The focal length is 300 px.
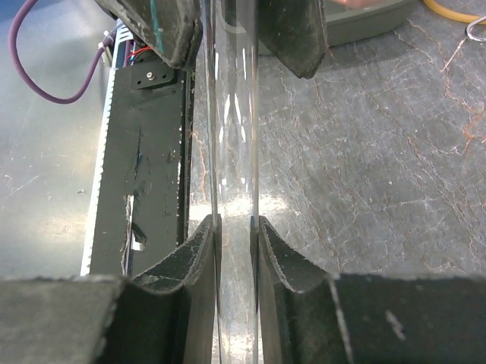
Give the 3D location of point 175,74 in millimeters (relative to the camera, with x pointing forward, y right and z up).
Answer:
(415, -92, 152)

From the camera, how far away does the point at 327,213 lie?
0.991ft

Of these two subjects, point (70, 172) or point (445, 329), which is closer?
point (445, 329)

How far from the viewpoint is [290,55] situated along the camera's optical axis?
0.371ft

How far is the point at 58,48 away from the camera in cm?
52.1

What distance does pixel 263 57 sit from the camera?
38.7 centimetres

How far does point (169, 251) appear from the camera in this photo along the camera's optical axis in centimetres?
33.5

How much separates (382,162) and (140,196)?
279mm

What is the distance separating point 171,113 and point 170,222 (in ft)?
0.490

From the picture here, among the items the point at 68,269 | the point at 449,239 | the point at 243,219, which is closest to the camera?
the point at 243,219

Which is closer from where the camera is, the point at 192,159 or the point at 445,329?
the point at 445,329

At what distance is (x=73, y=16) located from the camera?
54.3 cm

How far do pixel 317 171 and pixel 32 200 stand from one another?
1.288 ft

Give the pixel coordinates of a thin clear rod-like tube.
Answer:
[236,152]

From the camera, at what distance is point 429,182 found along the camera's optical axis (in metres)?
0.284

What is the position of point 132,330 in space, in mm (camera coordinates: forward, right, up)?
(41, -15, -20)

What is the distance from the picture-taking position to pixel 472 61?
31.0cm

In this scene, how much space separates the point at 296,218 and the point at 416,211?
11.3 cm
